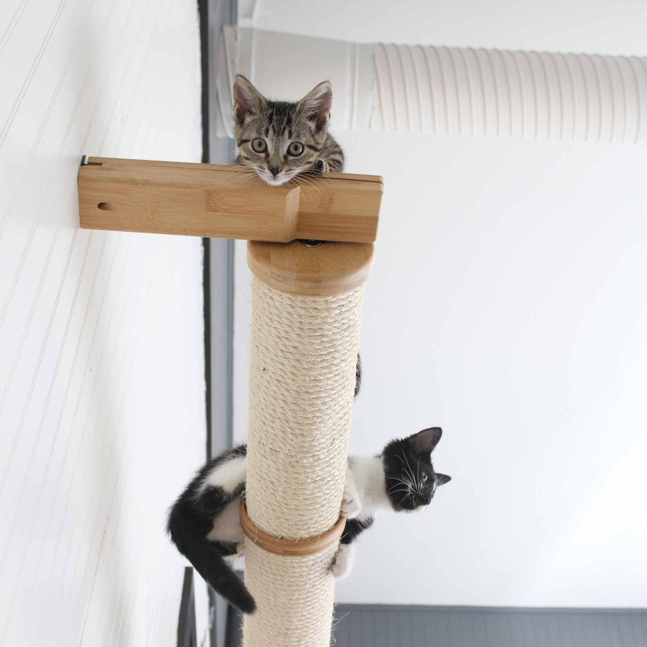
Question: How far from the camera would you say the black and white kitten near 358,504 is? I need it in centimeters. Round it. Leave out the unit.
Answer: 113

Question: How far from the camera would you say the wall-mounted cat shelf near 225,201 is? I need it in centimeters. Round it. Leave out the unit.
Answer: 88

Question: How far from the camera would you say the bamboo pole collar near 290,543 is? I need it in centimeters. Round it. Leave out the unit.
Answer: 105

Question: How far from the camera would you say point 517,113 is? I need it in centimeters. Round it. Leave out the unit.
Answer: 138

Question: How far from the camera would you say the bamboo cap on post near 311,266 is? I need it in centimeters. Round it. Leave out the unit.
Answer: 88

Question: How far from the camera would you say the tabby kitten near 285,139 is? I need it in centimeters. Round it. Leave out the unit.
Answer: 99

